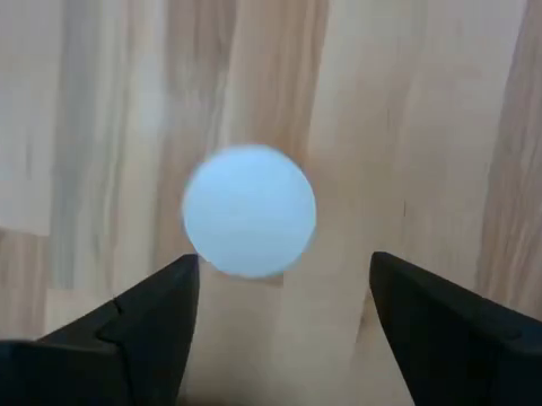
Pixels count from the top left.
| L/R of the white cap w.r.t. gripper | left |
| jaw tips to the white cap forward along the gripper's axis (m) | 0.020 |
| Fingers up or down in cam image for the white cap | up |
